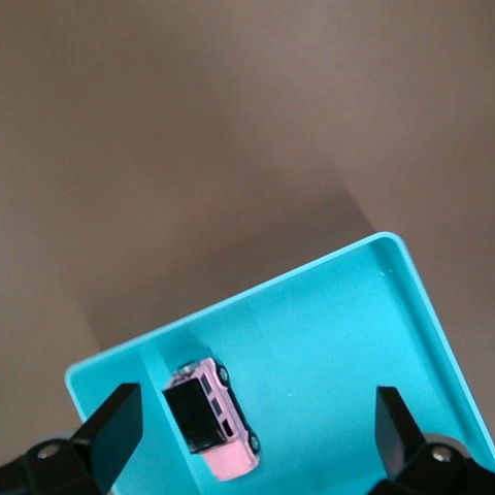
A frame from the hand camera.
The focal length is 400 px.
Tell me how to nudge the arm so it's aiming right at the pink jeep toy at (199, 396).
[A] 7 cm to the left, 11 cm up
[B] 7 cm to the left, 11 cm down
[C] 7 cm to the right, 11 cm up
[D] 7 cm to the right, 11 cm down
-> B
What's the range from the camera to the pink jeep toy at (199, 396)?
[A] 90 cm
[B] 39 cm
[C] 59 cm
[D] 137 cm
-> B
